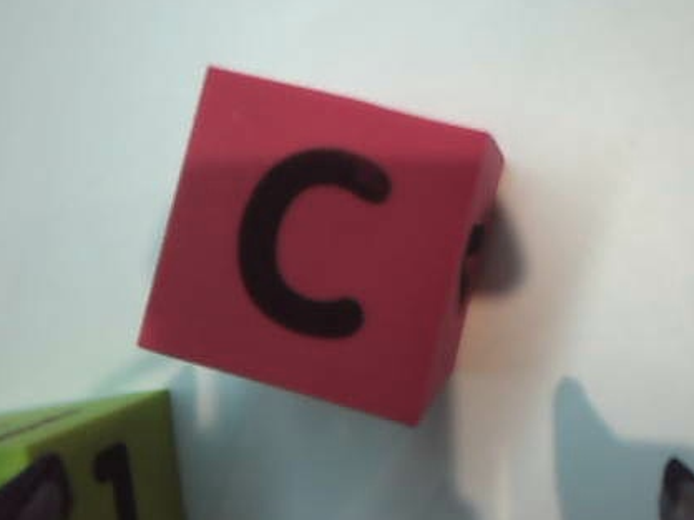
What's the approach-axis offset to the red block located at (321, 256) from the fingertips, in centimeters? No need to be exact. Approx. 4 cm.
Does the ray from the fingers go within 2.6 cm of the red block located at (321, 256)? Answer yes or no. yes
